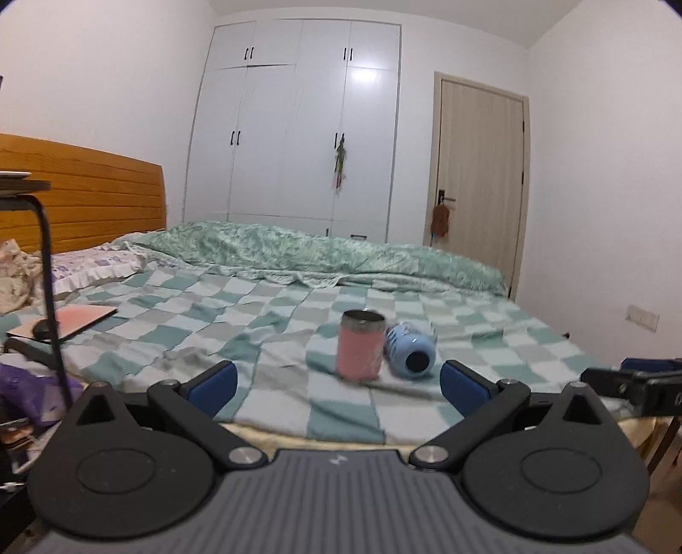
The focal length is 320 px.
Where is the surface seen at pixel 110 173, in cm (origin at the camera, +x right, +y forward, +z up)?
(-127.8, 133.9, 62.3)

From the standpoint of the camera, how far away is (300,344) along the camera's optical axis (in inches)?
25.62

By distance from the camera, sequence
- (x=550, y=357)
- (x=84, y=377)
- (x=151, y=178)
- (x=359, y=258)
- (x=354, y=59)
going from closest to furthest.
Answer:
1. (x=84, y=377)
2. (x=550, y=357)
3. (x=359, y=258)
4. (x=151, y=178)
5. (x=354, y=59)

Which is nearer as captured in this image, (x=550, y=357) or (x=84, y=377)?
(x=84, y=377)

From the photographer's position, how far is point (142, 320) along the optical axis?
66.7cm

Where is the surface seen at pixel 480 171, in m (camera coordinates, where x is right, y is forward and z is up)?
(1.134, 2.316, 0.931)

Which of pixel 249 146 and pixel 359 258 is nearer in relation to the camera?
pixel 359 258

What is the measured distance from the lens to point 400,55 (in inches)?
83.54

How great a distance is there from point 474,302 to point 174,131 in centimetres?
237.9

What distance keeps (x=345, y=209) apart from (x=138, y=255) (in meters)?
1.612

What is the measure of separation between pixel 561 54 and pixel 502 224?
162.5 centimetres

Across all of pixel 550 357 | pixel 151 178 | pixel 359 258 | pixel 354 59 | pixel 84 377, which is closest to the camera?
pixel 84 377

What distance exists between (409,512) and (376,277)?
3.986 ft

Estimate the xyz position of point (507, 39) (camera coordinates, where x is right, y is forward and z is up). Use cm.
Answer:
(157.2, 201.6, 232.8)

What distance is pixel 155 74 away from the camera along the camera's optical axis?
1.557 m

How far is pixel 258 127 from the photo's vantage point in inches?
89.91

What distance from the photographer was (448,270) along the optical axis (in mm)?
1314

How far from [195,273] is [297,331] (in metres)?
0.596

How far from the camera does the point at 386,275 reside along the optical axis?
126.0 centimetres

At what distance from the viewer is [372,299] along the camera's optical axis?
1087 mm

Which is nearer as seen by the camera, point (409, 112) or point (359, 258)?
point (359, 258)

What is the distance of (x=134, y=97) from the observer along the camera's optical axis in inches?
56.45

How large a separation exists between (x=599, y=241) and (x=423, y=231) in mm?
1353
